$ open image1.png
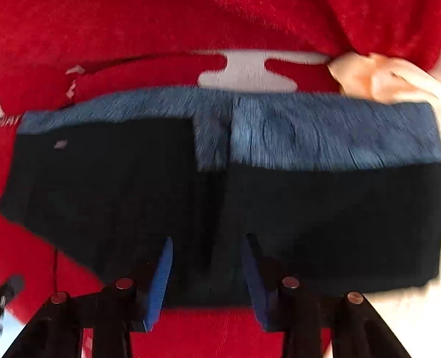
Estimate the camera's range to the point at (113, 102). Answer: 20.9 centimeters
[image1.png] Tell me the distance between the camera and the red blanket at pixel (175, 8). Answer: 15.1 centimeters
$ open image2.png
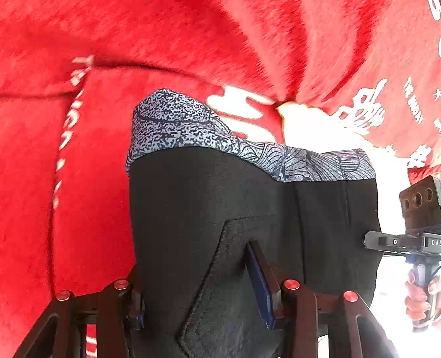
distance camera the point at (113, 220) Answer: 20.2 centimeters
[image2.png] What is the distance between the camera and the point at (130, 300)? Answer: 7.1 centimeters
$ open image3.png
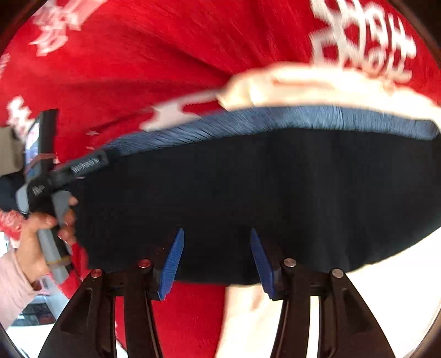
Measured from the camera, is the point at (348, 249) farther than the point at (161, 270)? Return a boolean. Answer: true
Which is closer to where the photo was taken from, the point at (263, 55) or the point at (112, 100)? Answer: the point at (263, 55)
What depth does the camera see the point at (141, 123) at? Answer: 26.1 centimeters
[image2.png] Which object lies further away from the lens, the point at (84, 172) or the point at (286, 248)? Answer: the point at (84, 172)
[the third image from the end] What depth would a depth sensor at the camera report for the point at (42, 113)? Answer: 24.7 centimeters
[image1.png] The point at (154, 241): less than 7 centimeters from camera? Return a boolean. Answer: false
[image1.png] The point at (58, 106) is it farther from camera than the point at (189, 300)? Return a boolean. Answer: true
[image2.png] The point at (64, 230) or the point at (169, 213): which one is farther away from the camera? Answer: the point at (64, 230)
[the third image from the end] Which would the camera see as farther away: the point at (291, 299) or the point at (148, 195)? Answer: the point at (148, 195)
